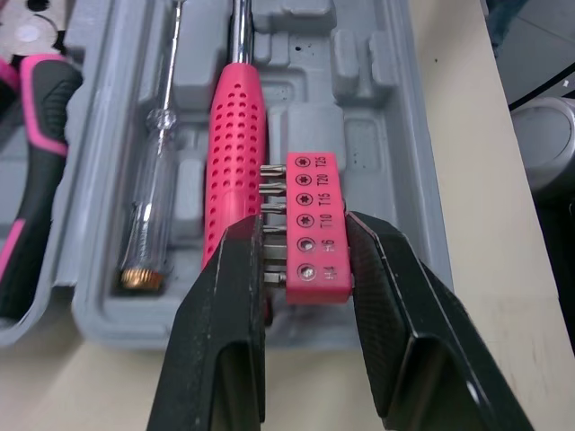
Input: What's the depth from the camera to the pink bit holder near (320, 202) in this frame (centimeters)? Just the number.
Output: 10.1
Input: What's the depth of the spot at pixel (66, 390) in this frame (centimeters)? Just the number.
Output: 12.0
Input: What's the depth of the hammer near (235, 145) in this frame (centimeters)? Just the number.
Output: 12.8
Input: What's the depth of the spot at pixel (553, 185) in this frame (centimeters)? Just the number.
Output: 28.3
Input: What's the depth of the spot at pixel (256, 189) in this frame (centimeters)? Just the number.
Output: 12.6
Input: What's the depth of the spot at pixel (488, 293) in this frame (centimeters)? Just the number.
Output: 13.6
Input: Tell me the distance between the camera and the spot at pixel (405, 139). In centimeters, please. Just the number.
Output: 13.5
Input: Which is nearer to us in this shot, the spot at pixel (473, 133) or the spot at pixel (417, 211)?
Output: spot at pixel (417, 211)
